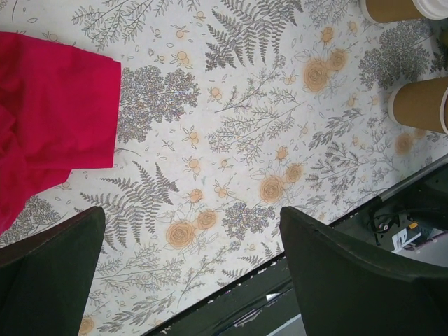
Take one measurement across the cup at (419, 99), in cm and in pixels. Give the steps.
True span ≈ 6.6 cm
Opposite edges: (415, 127), (423, 81)
Span in pixels = sqrt((423 - 415)^2 + (127 - 81)^2) = 47 px
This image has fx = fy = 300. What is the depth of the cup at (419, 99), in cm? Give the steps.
Depth = focal length * true span / span in pixels = 300 * 6.6 / 47 = 42.1 cm
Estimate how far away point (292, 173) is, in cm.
44.5
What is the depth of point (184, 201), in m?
0.400
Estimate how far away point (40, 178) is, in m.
0.328
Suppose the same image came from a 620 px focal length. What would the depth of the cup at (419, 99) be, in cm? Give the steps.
Depth = focal length * true span / span in pixels = 620 * 6.6 / 47 = 87.1 cm
